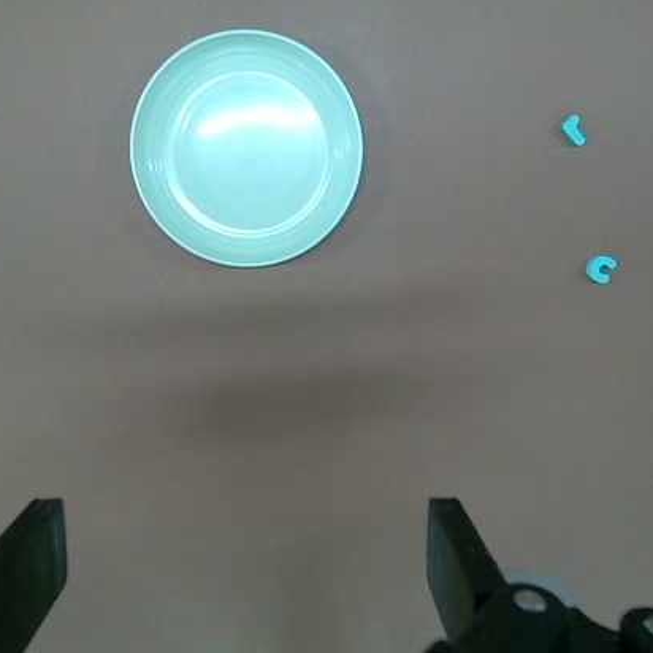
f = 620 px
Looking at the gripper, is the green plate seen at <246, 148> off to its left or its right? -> Left.
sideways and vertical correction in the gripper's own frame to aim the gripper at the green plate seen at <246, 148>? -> Left 2.6 centimeters, up 14.4 centimeters.
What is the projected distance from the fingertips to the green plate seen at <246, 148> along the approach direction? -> 38.9 centimeters.
